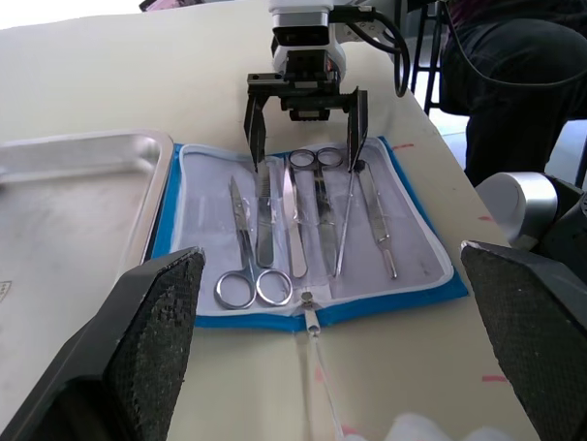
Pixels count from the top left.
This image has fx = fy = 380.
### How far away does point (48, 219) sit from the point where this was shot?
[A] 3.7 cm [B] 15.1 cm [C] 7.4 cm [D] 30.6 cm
D

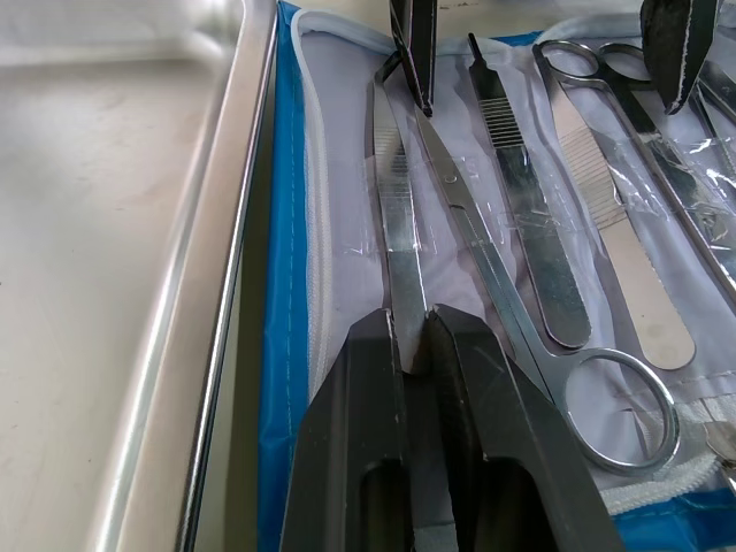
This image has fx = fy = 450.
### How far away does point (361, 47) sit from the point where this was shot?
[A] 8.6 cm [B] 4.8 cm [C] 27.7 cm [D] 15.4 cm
D

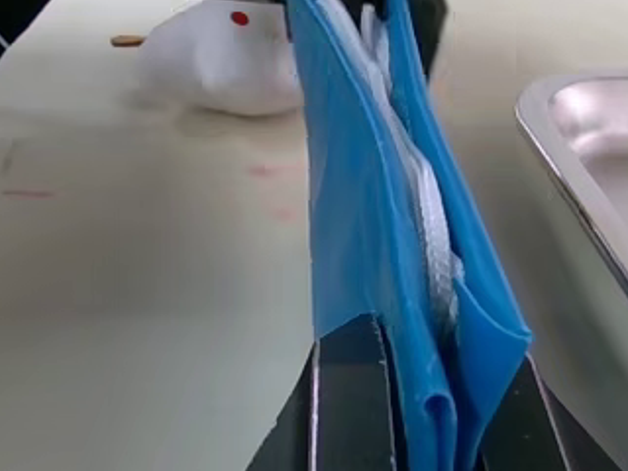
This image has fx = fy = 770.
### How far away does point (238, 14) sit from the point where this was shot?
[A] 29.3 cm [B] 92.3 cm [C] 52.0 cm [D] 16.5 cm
A

